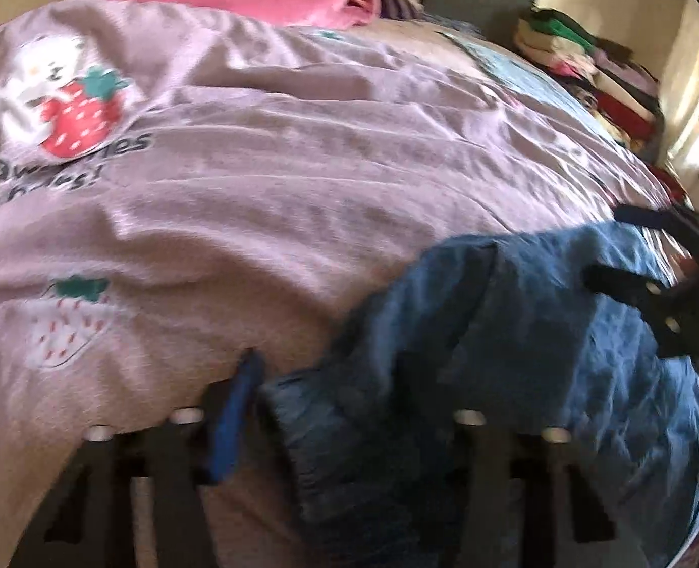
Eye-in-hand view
the point at (489,341) distance from the point at (107,242) (cm) = 18
the point at (509,156) distance from the point at (312,104) (cm) = 18
the point at (166,345) distance from the point at (126,114) (cm) = 20
the point at (107,242)/the point at (509,156) closer to camera = point at (107,242)
deeper of the point at (166,345) and the point at (126,114) = point at (126,114)
the point at (352,219) vs the point at (489,341) nearer camera = point at (489,341)
the point at (312,104) depth (cm) = 21
